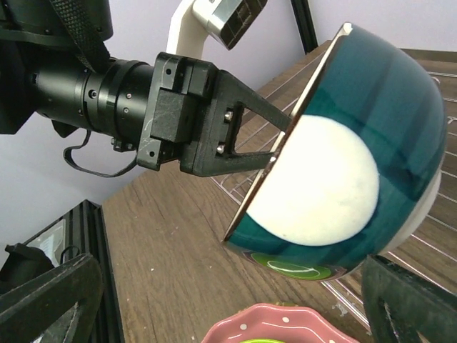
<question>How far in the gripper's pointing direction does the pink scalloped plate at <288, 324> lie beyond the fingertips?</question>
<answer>Something like 10.8 cm.</answer>
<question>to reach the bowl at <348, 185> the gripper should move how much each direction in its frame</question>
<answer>3.5 cm to the right, 3.2 cm up and 0.2 cm forward.</answer>
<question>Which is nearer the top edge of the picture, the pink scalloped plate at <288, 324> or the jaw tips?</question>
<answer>The jaw tips are nearer the top of the picture than the pink scalloped plate at <288, 324>.</answer>
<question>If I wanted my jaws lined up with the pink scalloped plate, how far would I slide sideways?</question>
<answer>5.6 cm to the right.</answer>
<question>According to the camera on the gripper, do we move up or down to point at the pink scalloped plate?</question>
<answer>Shift down, then it points at the pink scalloped plate.</answer>
